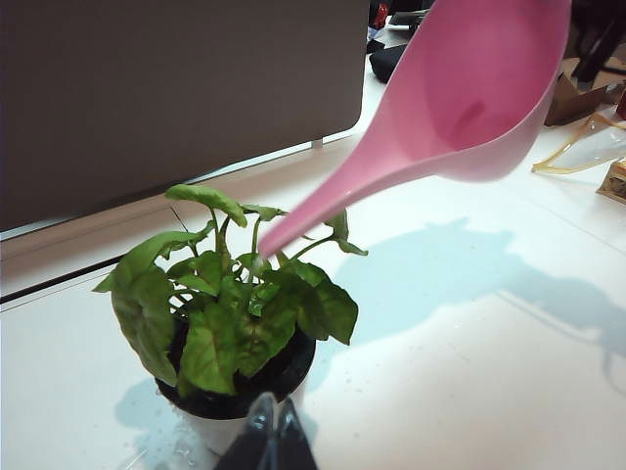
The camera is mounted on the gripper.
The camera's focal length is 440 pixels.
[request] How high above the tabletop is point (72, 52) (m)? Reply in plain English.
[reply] Its height is 0.252 metres.
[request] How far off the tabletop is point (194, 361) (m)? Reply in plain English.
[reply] Its height is 0.208 metres.
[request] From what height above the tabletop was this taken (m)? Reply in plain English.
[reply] It's 0.436 metres up.
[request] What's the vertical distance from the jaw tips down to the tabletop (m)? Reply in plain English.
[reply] I'd estimate 0.346 metres.
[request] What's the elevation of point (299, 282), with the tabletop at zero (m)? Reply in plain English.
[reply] It's 0.217 metres up.
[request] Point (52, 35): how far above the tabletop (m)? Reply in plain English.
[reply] It's 0.276 metres up.
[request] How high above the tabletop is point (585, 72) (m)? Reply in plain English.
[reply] It's 0.312 metres up.
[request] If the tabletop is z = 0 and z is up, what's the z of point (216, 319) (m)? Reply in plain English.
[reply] Its height is 0.214 metres.
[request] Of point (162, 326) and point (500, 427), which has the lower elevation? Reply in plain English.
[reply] Point (500, 427) is lower.
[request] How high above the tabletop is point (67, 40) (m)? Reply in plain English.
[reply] Its height is 0.268 metres.
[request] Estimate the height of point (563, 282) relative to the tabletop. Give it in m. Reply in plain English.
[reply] It's 0.000 metres up.
